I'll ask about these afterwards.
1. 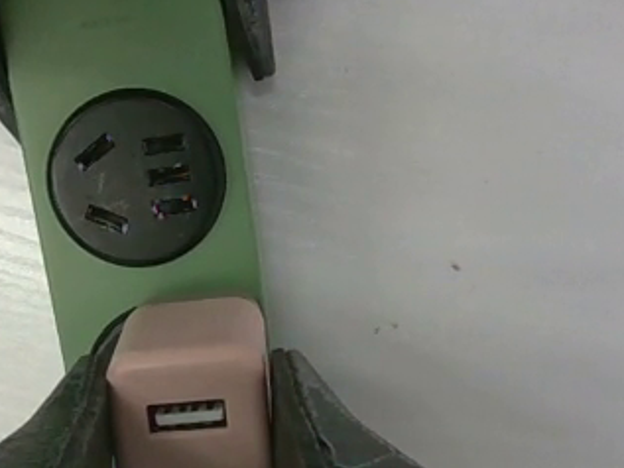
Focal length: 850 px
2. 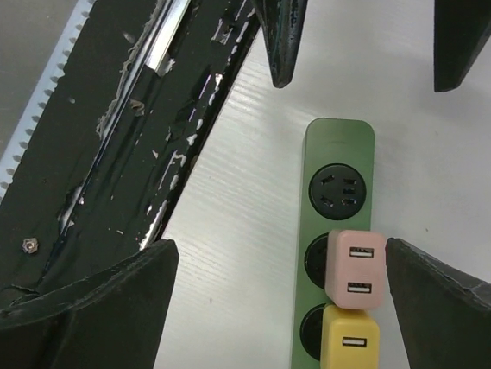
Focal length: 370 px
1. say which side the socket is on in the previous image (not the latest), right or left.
Left.
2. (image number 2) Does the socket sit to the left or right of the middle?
Right.
